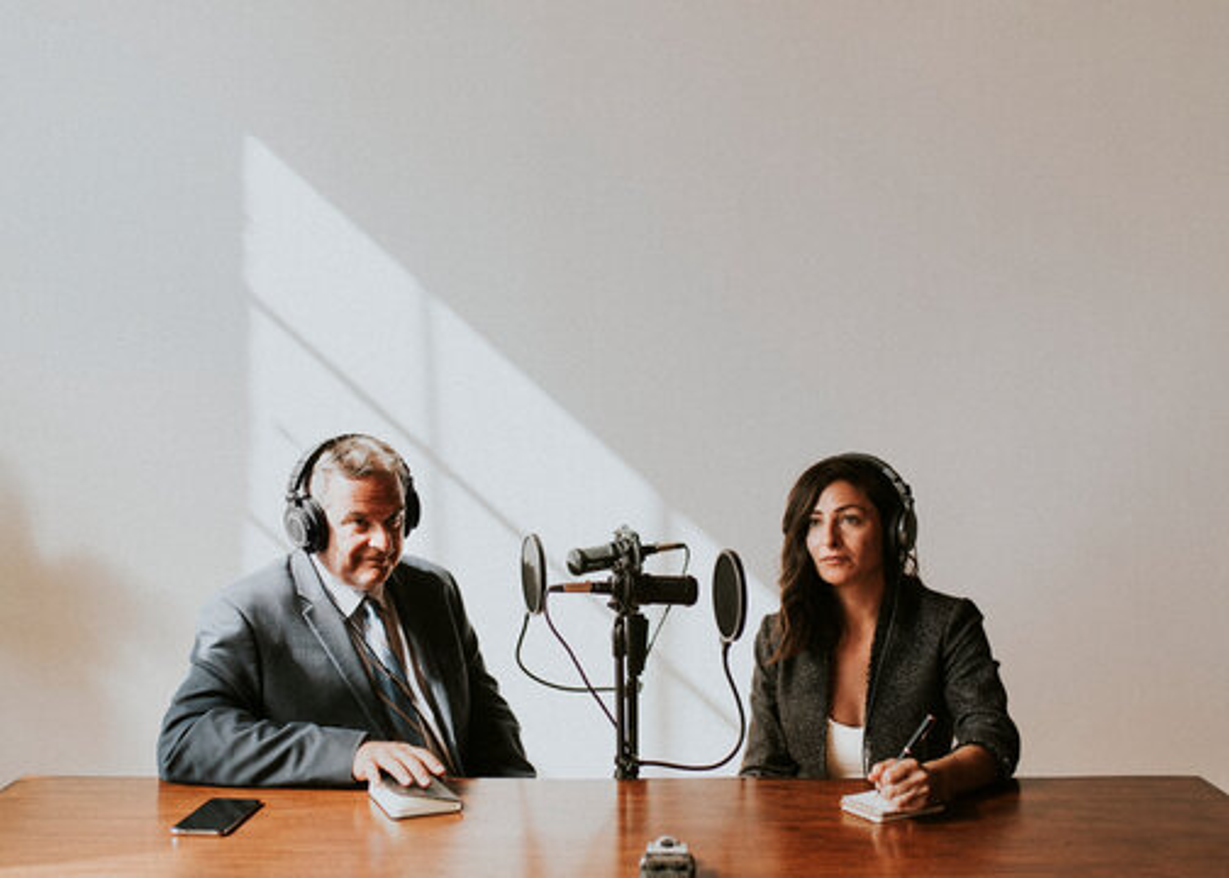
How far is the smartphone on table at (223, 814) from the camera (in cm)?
203.1
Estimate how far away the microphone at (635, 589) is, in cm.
223.4
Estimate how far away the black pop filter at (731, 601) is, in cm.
220.6
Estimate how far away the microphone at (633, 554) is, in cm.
219.9
